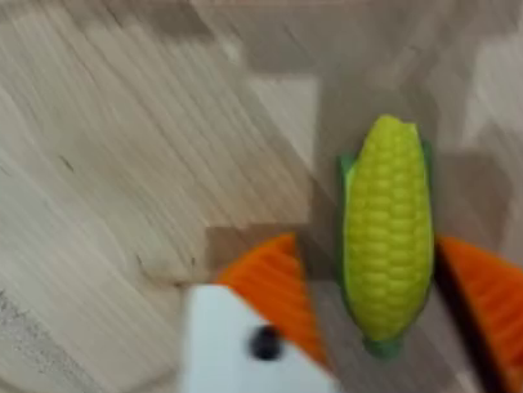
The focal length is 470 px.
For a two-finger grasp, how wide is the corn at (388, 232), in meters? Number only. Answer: 0.033
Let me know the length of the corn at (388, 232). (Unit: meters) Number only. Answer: 0.095
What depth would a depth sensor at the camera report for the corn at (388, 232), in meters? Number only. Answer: 0.167
